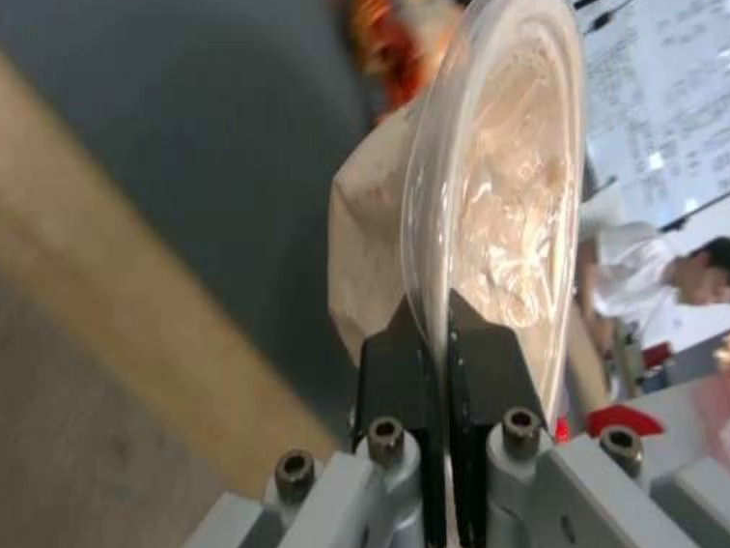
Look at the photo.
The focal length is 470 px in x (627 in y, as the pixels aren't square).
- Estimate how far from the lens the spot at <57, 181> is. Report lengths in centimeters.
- 13.5 cm
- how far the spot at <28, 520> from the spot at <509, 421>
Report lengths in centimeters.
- 81.6 cm
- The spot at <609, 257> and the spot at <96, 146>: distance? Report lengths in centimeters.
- 208.2 cm
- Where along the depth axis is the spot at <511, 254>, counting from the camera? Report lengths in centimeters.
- 19.0 cm
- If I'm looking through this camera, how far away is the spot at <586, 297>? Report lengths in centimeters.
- 195.5 cm
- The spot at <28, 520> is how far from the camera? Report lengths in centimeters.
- 68.7 cm
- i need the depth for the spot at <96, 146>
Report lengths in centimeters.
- 14.8 cm
